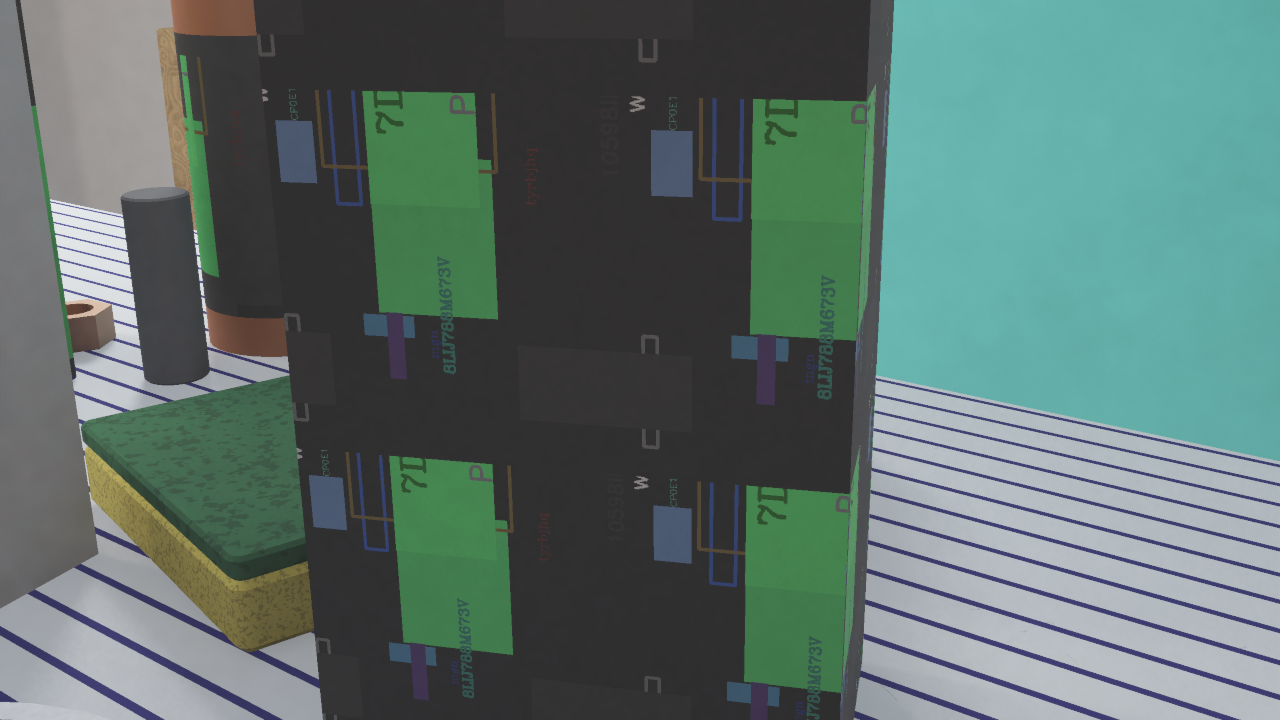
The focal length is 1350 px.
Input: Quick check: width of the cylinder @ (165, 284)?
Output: 0.9 in
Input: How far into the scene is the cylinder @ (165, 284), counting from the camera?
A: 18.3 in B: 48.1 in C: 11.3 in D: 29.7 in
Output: A
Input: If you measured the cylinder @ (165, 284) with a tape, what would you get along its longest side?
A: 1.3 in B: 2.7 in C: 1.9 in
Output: B
